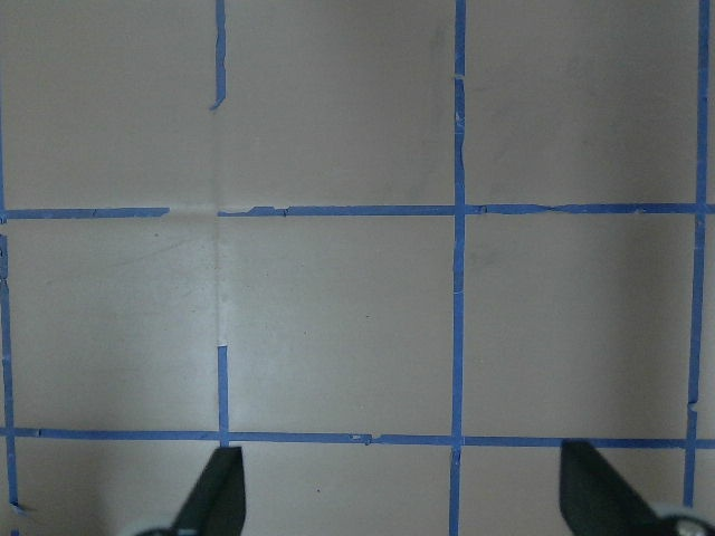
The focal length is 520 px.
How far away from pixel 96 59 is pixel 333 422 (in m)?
0.453

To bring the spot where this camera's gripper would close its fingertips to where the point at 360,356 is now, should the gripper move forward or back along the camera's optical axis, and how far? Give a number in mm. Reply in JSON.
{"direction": "forward", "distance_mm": 382}

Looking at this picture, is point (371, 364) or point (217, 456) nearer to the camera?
point (217, 456)

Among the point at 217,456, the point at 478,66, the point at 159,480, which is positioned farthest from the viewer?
the point at 159,480

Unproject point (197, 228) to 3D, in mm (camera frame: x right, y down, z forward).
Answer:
(-170, -42, 544)

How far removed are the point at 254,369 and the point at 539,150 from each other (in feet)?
1.211

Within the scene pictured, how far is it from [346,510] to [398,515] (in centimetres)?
5.5

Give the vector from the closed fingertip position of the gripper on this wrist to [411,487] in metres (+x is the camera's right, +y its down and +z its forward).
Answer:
(0.043, 0.173, 0.387)

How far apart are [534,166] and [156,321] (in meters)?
0.423

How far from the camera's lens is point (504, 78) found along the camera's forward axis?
519mm

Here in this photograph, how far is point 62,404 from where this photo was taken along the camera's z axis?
56.3 centimetres

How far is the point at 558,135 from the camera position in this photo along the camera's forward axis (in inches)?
20.44

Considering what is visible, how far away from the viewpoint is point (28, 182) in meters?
0.551

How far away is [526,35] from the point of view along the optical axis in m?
0.515

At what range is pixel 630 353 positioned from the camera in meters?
0.527

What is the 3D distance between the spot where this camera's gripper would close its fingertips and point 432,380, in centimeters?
39.0

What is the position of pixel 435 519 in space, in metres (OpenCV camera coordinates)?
(0.079, 0.266, 0.548)

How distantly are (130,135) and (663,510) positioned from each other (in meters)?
0.678

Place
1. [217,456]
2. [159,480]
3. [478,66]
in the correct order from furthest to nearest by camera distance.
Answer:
1. [159,480]
2. [478,66]
3. [217,456]

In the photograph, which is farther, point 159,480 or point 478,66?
point 159,480

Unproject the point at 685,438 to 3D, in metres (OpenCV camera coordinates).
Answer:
(0.333, 0.174, 0.529)

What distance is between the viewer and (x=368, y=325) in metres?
0.540

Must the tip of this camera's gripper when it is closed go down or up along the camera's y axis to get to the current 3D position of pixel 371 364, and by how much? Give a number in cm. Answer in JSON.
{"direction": "down", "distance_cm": 4.3}

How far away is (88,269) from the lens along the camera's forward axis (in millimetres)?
553

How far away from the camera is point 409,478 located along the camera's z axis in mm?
547

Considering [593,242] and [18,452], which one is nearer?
[593,242]

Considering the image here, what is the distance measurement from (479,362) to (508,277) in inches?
3.64
